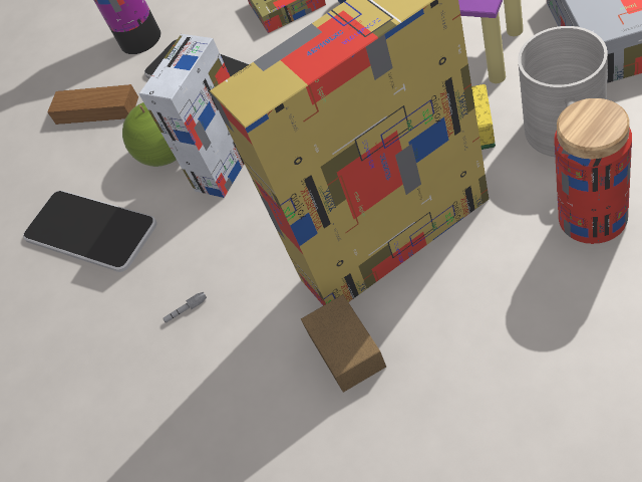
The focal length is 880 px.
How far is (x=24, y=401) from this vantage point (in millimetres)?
914

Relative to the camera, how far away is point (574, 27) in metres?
0.88

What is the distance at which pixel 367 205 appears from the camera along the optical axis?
80.6 centimetres

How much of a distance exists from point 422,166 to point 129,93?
47.4 centimetres

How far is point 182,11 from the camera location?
1234mm

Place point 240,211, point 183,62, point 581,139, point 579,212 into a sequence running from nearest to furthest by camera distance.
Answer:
point 581,139
point 579,212
point 183,62
point 240,211

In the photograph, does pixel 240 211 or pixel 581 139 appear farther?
pixel 240 211

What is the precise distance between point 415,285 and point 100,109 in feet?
1.62

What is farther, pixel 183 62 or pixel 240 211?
pixel 240 211

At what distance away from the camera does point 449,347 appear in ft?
2.72

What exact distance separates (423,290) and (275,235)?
18.3 centimetres

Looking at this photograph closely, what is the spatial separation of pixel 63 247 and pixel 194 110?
9.33 inches

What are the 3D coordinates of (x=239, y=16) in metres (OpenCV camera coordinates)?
(-0.111, -0.304, 1.196)

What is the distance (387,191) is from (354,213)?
38 mm

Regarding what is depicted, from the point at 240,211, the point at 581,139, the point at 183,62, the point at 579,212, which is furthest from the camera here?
the point at 240,211

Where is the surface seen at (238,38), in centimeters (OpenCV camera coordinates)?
(-11.0, -26.8, 116.9)

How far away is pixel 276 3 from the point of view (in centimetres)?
114.6

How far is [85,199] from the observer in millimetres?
1053

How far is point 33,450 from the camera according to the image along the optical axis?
876mm

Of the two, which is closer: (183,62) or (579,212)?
(579,212)

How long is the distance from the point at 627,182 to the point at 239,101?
363 mm

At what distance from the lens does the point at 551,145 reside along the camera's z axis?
0.92 meters

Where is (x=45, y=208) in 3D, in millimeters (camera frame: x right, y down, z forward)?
(-331, -39, 1060)
